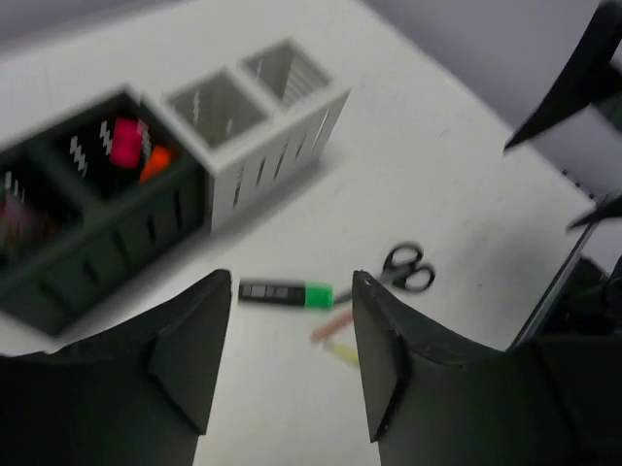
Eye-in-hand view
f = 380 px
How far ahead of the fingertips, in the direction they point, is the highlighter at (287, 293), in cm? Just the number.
13.5

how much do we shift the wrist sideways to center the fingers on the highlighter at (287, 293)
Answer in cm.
1.4 to the left

